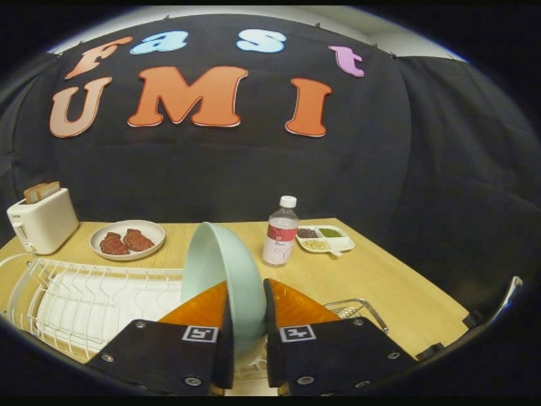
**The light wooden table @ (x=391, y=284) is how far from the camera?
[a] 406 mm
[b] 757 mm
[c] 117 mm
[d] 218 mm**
a

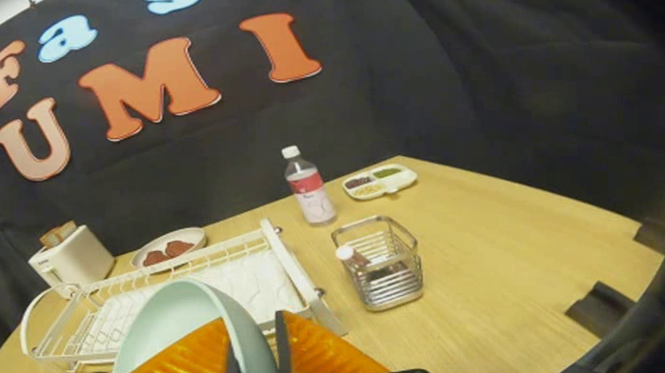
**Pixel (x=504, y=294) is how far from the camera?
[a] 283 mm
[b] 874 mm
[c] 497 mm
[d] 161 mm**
a

